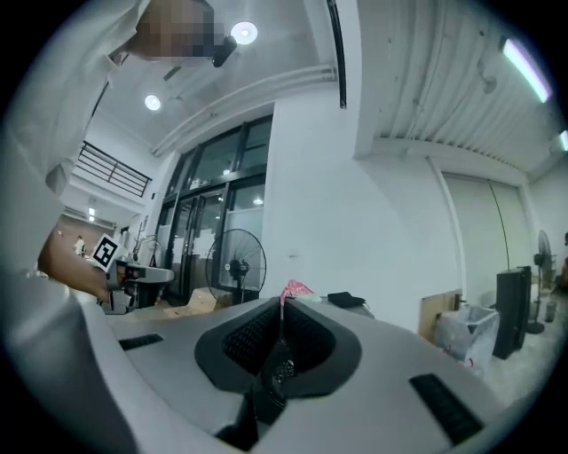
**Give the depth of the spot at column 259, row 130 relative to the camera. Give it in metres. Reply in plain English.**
Looking through the camera, the spot at column 259, row 130 is about 2.807 m away.

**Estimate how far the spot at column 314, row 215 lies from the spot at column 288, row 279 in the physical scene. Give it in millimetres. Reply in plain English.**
The estimated distance from the spot at column 314, row 215 to the spot at column 288, row 279 is 745 mm.

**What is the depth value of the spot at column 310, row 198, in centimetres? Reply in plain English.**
From the lens, the spot at column 310, row 198 is about 152.9 cm away.

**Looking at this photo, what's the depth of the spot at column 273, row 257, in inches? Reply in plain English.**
The spot at column 273, row 257 lies at roughly 58.0 in from the camera.

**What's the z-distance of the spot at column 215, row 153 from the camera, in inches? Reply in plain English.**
The z-distance from the camera to the spot at column 215, row 153 is 122.2 in.

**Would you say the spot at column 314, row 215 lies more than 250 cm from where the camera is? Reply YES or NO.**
NO.

